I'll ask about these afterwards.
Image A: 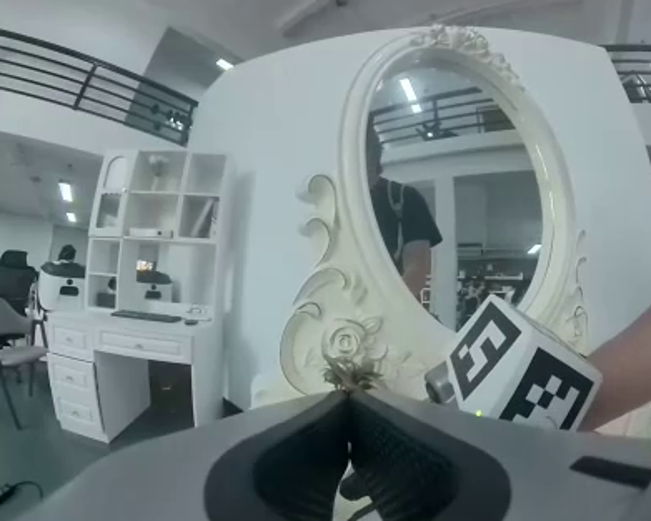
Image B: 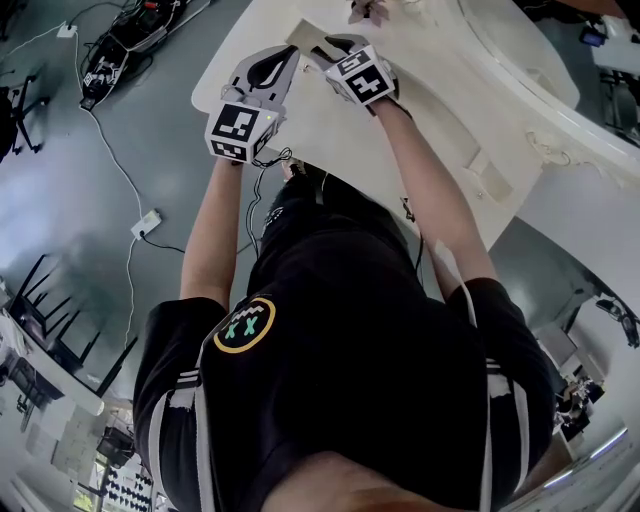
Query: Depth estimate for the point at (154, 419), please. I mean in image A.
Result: 1.5m.
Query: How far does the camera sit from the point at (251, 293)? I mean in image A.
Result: 1.6m.
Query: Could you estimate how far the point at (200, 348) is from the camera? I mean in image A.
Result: 1.3m.
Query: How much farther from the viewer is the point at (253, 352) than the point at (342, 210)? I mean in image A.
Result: 1.2m.
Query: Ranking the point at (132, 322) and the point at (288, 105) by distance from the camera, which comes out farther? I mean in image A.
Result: The point at (288, 105).
